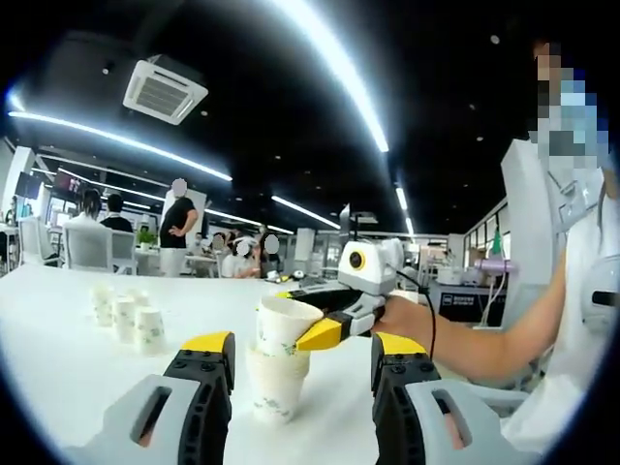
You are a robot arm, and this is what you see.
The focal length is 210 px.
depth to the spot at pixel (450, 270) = 2.26m
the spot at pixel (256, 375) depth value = 0.17m
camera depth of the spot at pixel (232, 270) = 1.82m
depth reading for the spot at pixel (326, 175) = 3.90m
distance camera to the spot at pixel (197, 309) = 0.58m
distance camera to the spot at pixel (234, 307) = 0.70m
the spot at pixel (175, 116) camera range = 1.79m
